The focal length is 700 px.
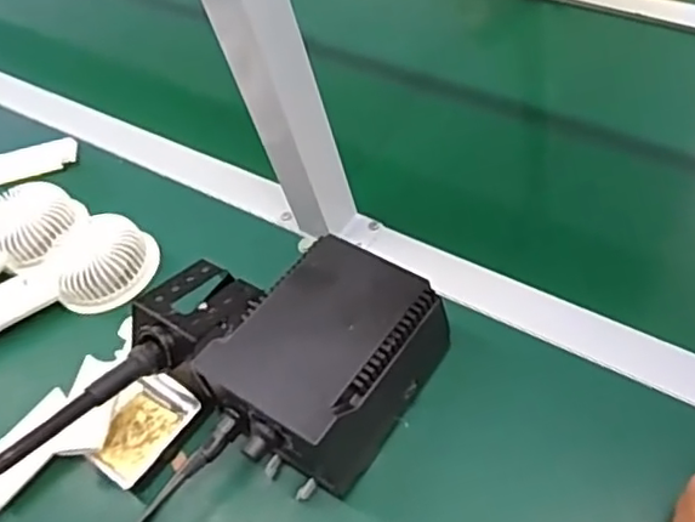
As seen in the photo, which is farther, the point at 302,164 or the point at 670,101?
the point at 670,101

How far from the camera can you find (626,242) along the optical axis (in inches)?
27.88

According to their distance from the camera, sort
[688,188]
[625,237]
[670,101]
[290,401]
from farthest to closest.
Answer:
[670,101] → [625,237] → [688,188] → [290,401]

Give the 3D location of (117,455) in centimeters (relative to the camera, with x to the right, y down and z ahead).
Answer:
(-16.2, 13.9, 56.2)

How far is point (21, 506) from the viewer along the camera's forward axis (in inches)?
22.69

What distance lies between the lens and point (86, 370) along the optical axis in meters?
0.599

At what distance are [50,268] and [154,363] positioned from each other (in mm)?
181

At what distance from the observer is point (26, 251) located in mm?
701

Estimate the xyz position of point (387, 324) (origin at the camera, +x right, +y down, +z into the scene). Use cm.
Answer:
(3.0, 4.3, 48.9)

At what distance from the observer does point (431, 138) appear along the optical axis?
3.112 ft

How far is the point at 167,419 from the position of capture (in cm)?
57.2

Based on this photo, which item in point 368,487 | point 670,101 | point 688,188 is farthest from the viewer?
point 670,101

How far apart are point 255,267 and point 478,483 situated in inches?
10.90

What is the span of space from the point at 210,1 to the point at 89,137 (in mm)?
382

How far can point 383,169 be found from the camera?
3.288 feet

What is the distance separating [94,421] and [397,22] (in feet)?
2.114

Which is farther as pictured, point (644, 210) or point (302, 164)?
point (644, 210)

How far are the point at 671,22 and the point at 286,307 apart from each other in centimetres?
58.1

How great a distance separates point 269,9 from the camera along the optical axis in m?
0.466

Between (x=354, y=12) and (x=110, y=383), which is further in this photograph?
(x=354, y=12)

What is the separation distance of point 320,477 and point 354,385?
84mm

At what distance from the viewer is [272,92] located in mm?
523

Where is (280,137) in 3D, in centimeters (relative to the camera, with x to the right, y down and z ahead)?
(-4.9, -9.8, 55.9)
